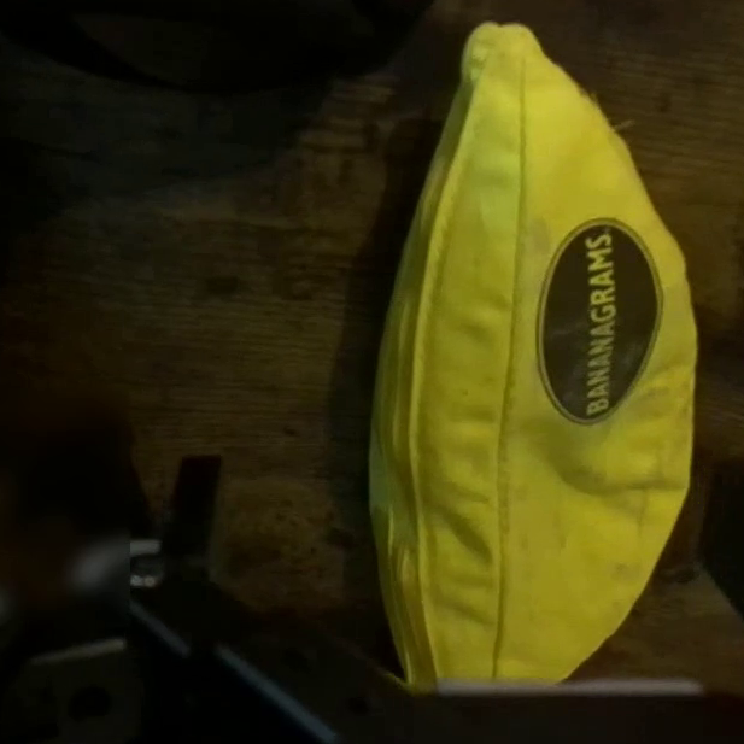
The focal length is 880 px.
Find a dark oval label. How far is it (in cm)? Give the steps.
Location: (601, 288)
Edges: (586, 422), (611, 219)
Size in the image = √((611 − 586)² + (422 − 219)²) = 205 px
Physical size ≈ 5.2 cm
Distance from the camera = focal length × physical size ÷ size in the image = 880 × 5.2 ÷ 205 = 22.3 cm
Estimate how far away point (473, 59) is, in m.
0.214
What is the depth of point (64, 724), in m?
0.114
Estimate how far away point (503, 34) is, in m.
0.213
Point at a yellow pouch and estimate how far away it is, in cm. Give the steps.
Location: (535, 358)
Edges: (382, 349), (692, 373)
Size in the image = √((692 − 382)² + (373 − 349)²) = 311 px
Physical size ≈ 8.5 cm
Distance from the camera = focal length × physical size ÷ size in the image = 880 × 8.5 ÷ 311 = 24.1 cm
